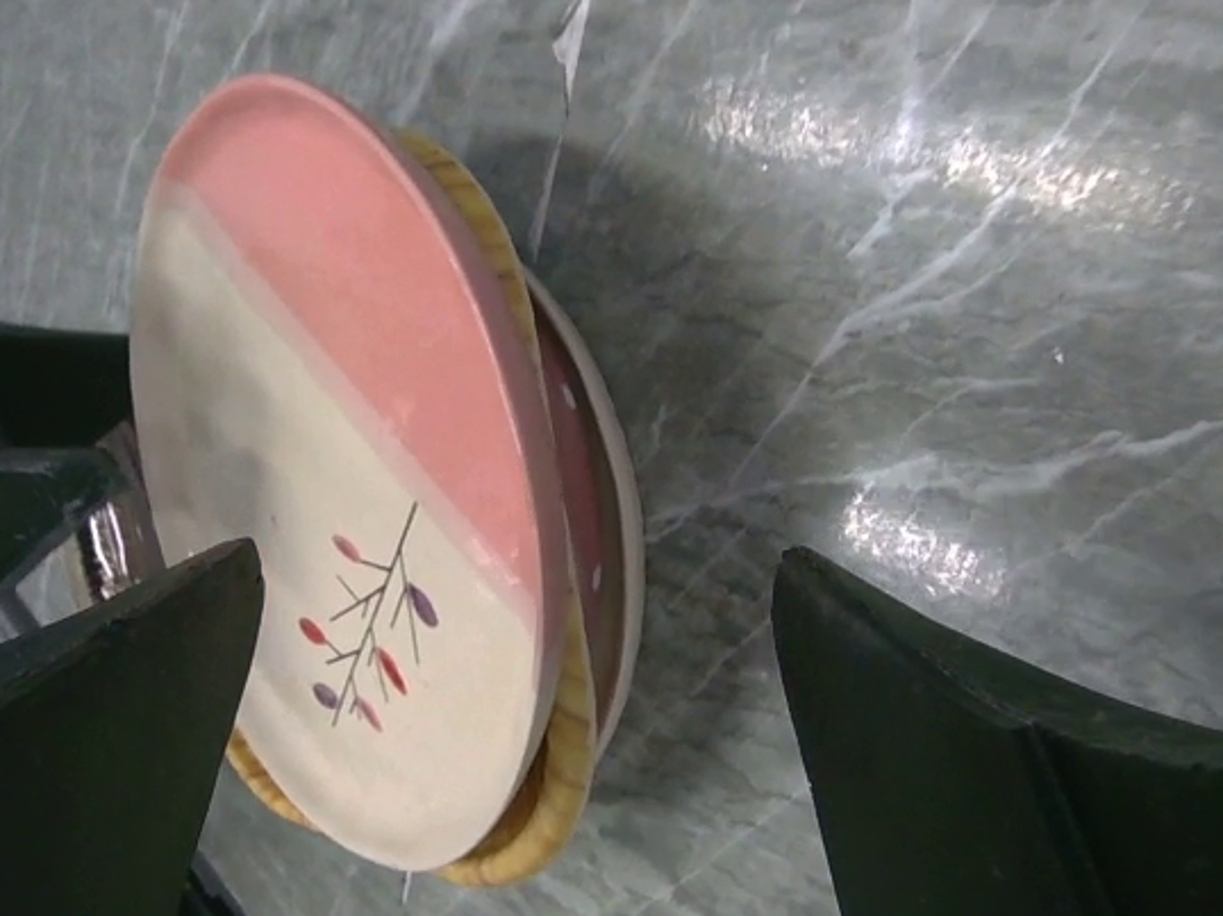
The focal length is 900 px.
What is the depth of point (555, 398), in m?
0.212
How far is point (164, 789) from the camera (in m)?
0.112
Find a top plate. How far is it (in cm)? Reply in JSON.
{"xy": [335, 382], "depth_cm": 22.0}
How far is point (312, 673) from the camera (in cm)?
26.2
